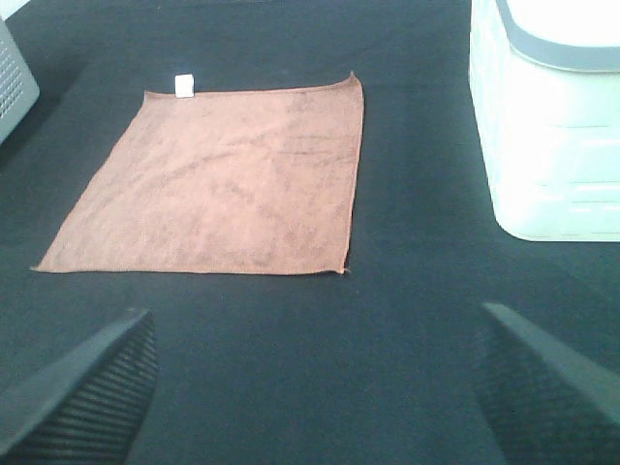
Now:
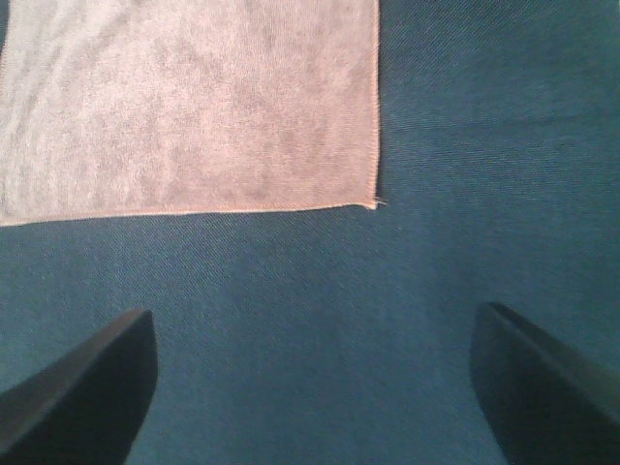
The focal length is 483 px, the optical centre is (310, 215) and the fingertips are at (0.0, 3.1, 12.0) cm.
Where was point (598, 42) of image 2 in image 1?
[477, 209]
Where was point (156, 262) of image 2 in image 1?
[173, 303]
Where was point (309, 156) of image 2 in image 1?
[302, 246]
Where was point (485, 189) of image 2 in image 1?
[415, 275]
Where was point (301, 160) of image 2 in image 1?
[297, 248]
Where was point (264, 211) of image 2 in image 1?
[265, 273]
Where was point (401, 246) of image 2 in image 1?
[358, 301]
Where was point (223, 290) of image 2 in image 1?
[221, 324]
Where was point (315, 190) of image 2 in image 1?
[303, 265]
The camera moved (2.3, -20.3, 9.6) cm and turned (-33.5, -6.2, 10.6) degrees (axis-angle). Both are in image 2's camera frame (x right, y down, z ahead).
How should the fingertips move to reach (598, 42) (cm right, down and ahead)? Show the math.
In image 1: (477, 209)
Lens distortion: small
Corrected for the turn = (477, 209) rotated by (33.5, 6.2, -10.6) degrees = (552, -172)
Parallax in y = -172 - 42 = -214 px
Pixels from centre = -172 - 215 = -387 px
Depth = (focal length × move down - pixels from centre × move ahead) / parallax = (483 × (-20.3) - (-387) × 9.6) / (-214) = (-9804.9 - (-3715.2)) / (-214) = -6089.7 / (-214) = 28.5 cm
Right of the camera ≈ 16.8 cm
Down from the camera ≈ -10.1 cm
Offset = (right, down, depth) - fingertips = (16.8, -10.1, 28.5) - (0.0, 3.1, 12.0) = (16.8, -13.2, 16.5) cm
Between the fingers? no
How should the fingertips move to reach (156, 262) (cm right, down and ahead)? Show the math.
In image 1: (173, 303)
Lens distortion: small
Corrected for the turn = (173, 303) rotated by (33.5, 6.2, -10.6) degrees = (215, 32)
Parallax in y = 32 - 262 = -230 px
Pixels from centre = 32 - 215 = -183 px
Depth = (focal length × move down - pixels from centre × move ahead) / parallax = (483 × (-20.3) - (-183) × 9.6) / (-230) = (-9804.9 - (-1756.8)) / (-230) = -8048.1 / (-230) = 35.0 cm
Right of the camera = (x - centre x) × depth / focal length = (156 - 310) × 35.0 / 483 = -11.2 cm
Down from the camera = (y - centre y) × depth / focal length = (262 - 215) × 35.0 / 483 = 3.4 cm
Offset = (right, down, depth) - fingertips = (-11.2, 3.4, 35.0) - (0.0, 3.1, 12.0) = (-11.2, 0.3, 23.0) cm
Between the fingers? no
